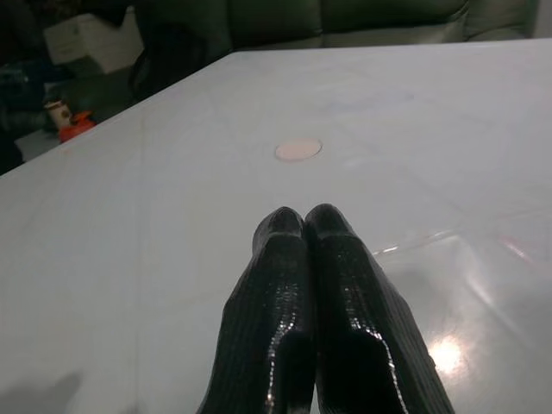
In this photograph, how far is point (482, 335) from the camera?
0.17m

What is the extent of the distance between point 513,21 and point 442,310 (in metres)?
1.15

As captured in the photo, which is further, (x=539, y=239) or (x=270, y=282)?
(x=539, y=239)

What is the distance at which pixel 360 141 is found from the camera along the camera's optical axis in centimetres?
35.0

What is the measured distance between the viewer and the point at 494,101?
371 millimetres

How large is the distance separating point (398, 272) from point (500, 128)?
0.675ft

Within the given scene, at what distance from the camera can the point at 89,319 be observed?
0.720 ft

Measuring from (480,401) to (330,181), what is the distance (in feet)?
0.62

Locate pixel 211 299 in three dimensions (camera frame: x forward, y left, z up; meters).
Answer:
(0.213, 0.039, -0.059)

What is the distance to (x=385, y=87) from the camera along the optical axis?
47.1 centimetres

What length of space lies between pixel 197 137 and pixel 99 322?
27.4 centimetres

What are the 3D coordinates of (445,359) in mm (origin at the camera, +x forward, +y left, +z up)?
(160, -77, -71)

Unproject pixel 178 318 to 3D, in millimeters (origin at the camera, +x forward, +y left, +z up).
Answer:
(206, 58, -68)

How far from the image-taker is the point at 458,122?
1.138 feet

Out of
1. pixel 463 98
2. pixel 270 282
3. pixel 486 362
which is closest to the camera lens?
pixel 270 282

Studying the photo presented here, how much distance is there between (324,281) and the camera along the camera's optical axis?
0.07m

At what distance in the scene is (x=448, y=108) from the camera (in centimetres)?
37.8

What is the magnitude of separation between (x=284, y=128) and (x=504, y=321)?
30.1 cm

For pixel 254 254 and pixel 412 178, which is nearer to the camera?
pixel 254 254

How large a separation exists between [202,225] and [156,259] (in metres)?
0.04

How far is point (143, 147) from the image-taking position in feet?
1.48

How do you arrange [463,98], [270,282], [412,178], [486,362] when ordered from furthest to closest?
[463,98], [412,178], [486,362], [270,282]
